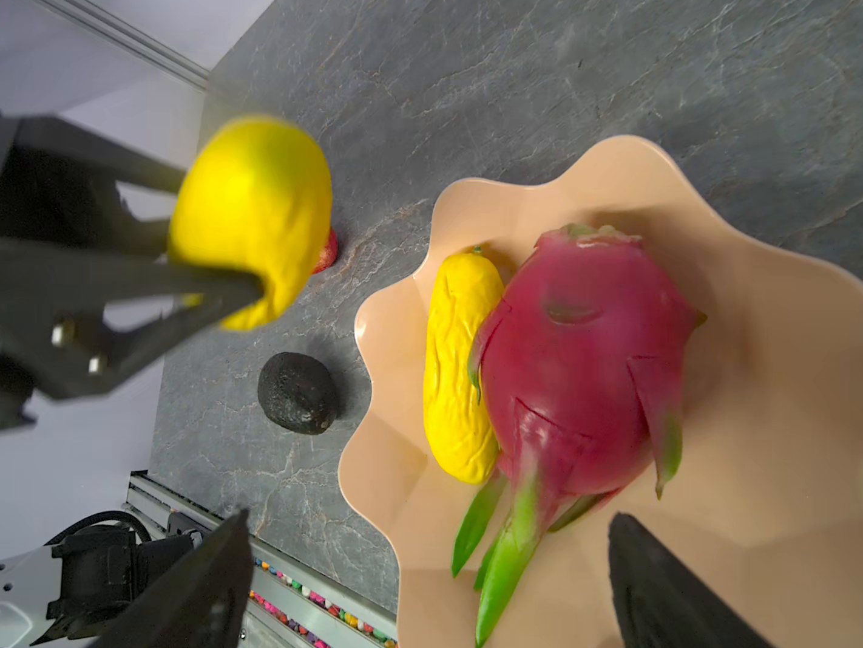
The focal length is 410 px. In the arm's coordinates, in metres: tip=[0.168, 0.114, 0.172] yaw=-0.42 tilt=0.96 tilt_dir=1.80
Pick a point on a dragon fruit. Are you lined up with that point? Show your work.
Dragon fruit: pixel (578, 350)
Going straight down, the gripper lands at: (562, 489)
Gap right in the picture ≈ 0.015 m
Gap up in the picture ≈ 0.047 m
Picture right, in the arm's axes = (cos(yaw), sin(yaw)) = (cos(-0.42), sin(-0.42)) = (0.913, -0.408)
Picture up, in the arm's axes = (-sin(yaw), cos(yaw)) = (0.408, 0.913)
Move = gap right × picture right + gap up × picture up = 0.015 × (0.913, -0.408) + 0.047 × (0.408, 0.913) = (0.033, 0.037) m
Target = tip + move = (0.168, 0.114) + (0.033, 0.037) = (0.201, 0.151) m
Length of the move = √(0.033² + 0.037²) = 0.050 m
Lined up (within 0.02 m)? 0.050 ≥ 0.02, so no
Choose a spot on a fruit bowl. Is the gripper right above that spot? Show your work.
Fruit bowl: pixel (764, 514)
Going straight down, the gripper lands at: (562, 489)
Gap right in the picture ≈ 0.056 m
Gap up in the picture ≈ -0.009 m
Picture right, in the arm's axes = (cos(yaw), sin(yaw)) = (cos(-0.42), sin(-0.42)) = (0.913, -0.408)
Picture up, in the arm's axes = (-sin(yaw), cos(yaw)) = (0.408, 0.913)
Move = gap right × picture right + gap up × picture up = 0.056 × (0.913, -0.408) + (-0.009) × (0.408, 0.913) = (0.047, -0.031) m
Target = tip + move = (0.168, 0.114) + (0.047, -0.031) = (0.215, 0.083) m
Length of the move = √(0.047² + (-0.031)²) = 0.056 m
Lined up (within 0.02 m)? 0.056 ≥ 0.02, so no
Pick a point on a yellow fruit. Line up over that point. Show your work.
Yellow fruit: pixel (250, 220)
Going straight down, the gripper lands at: (562, 489)
Gap right in the picture ≈ -0.057 m
Gap up in the picture ≈ 0.084 m
Picture right, in the arm's axes = (cos(yaw), sin(yaw)) = (cos(-0.42), sin(-0.42)) = (0.913, -0.408)
Picture up, in the arm's axes = (-sin(yaw), cos(yaw)) = (0.408, 0.913)
Move = gap right × picture right + gap up × picture up = -0.057 × (0.913, -0.408) + 0.084 × (0.408, 0.913) = (-0.018, 0.100) m
Target = tip + move = (0.168, 0.114) + (-0.018, 0.100) = (0.150, 0.214) m
Length of the move = √((-0.018)² + 0.100²) = 0.102 m
Lined up to begin with (within 0.02 m)? 0.102 ≥ 0.02, so no
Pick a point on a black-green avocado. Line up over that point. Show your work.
Black-green avocado: pixel (295, 385)
Going straight down, the gripper lands at: (562, 489)
Gap right in the picture ≈ -0.246 m
Gap up in the picture ≈ 0.048 m
Picture right, in the arm's axes = (cos(yaw), sin(yaw)) = (cos(-0.42), sin(-0.42)) = (0.913, -0.408)
Picture up, in the arm's axes = (-sin(yaw), cos(yaw)) = (0.408, 0.913)
Move = gap right × picture right + gap up × picture up = -0.246 × (0.913, -0.408) + 0.048 × (0.408, 0.913) = (-0.205, 0.144) m
Target = tip + move = (0.168, 0.114) + (-0.205, 0.144) = (-0.037, 0.258) m
Length of the move = √((-0.205)² + 0.144²) = 0.251 m
Lined up to begin with (within 0.02 m)? 0.251 ≥ 0.02, so no
